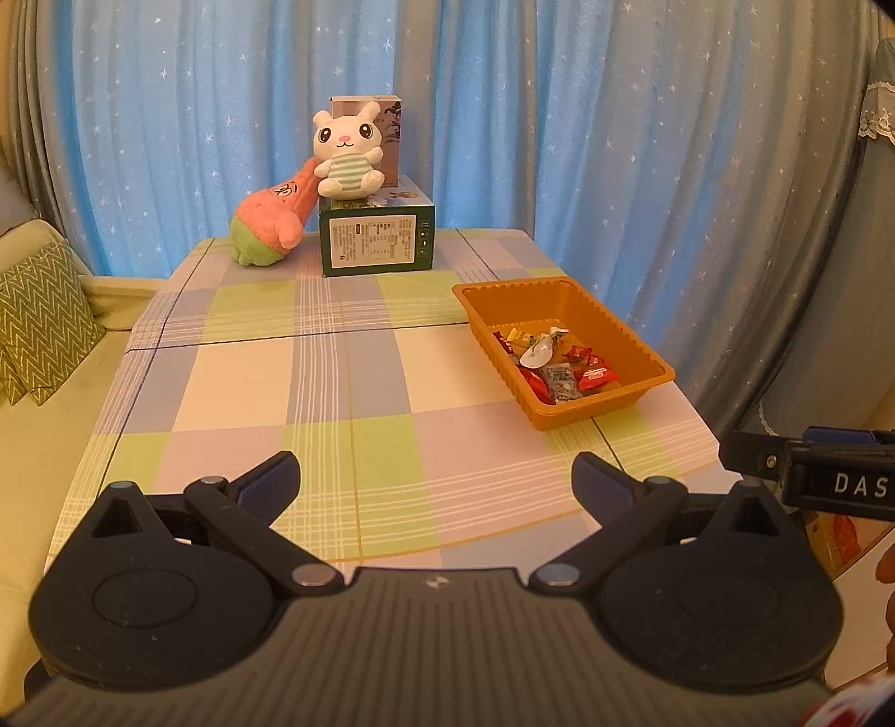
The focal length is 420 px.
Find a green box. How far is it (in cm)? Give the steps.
Pixel: (386, 231)
Opposite edges: (319, 229), (434, 221)
Apparent size = sqrt((434 - 319)**2 + (229 - 221)**2) = 115 px
Actual size ~ 20.3 cm
Distance = focal length * actual size / apparent size = 420 * 20.3 / 115 = 74.1 cm
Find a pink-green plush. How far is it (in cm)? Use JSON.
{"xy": [268, 220], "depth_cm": 70.2}
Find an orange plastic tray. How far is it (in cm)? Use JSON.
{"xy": [532, 303], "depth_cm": 64.9}
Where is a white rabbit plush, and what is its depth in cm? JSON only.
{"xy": [346, 142], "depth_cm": 64.6}
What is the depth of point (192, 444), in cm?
41.0
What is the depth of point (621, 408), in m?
0.506
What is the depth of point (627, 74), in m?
0.765
